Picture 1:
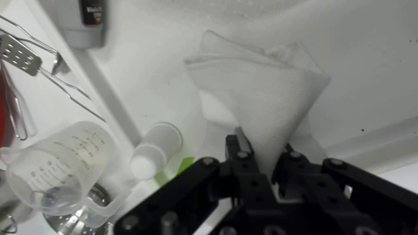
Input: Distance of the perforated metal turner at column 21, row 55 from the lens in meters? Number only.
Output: 0.282
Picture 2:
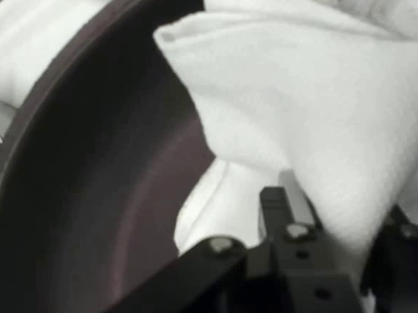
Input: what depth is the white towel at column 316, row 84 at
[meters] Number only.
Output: 0.144
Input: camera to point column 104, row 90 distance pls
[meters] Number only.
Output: 0.215
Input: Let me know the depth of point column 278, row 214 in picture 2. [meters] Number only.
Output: 0.145
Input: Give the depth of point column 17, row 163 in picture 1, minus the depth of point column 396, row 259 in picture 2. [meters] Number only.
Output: 0.122
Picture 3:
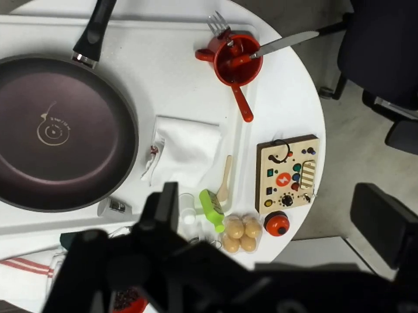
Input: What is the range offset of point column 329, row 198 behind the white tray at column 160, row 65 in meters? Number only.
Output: 1.398
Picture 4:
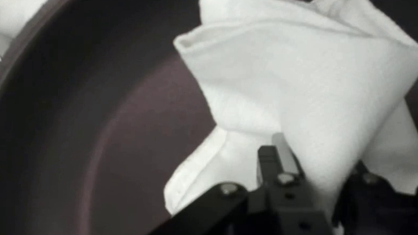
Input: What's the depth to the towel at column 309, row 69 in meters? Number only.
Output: 0.139
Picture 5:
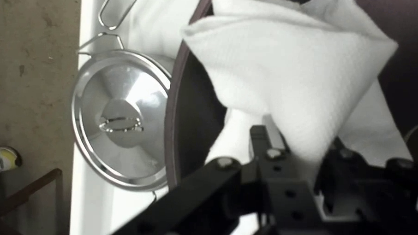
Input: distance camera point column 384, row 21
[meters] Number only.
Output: 0.181
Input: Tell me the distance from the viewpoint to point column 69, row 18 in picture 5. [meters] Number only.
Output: 1.375
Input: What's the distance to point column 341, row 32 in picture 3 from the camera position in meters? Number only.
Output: 1.506
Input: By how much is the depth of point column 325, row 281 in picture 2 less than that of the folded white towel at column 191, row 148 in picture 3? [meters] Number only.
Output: 0.577
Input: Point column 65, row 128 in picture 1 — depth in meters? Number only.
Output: 0.284
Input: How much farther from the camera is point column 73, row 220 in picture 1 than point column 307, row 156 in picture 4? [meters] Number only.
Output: 0.191
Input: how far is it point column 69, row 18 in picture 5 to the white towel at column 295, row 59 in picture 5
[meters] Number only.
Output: 1.420
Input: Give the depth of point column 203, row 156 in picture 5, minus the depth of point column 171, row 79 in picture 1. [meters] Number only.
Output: -0.051
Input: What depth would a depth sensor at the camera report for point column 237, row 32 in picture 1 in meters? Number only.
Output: 0.247
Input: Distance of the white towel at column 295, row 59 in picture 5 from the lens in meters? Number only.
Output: 0.143
